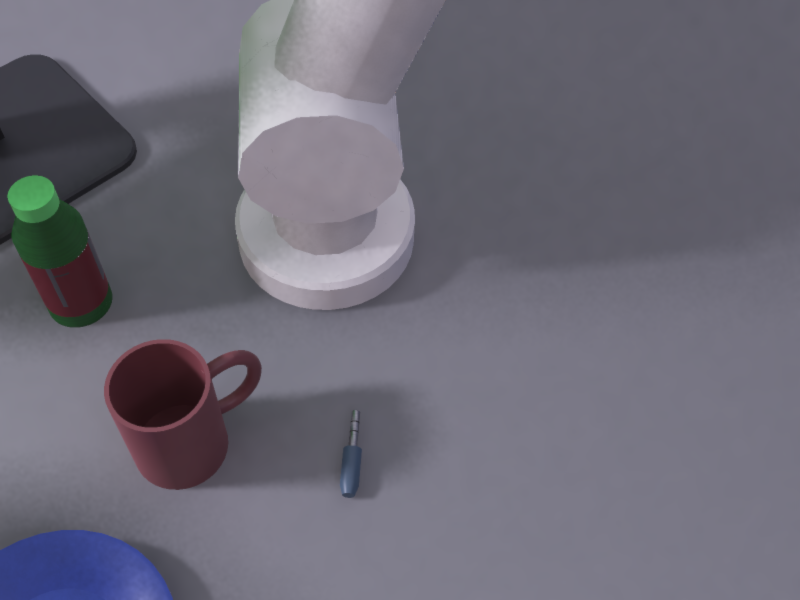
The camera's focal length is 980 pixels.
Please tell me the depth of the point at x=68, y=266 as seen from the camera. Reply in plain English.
It's 68.5 centimetres away.

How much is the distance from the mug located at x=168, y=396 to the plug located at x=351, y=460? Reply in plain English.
Straight line: 13.8 centimetres.

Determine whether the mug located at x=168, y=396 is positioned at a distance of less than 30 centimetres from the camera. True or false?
False.

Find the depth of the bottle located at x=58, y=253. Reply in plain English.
The depth is 67.0 centimetres.

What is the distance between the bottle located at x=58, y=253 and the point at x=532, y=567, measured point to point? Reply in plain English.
I'd say 38.4 centimetres.

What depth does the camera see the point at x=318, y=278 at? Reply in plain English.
73.2 centimetres or so.

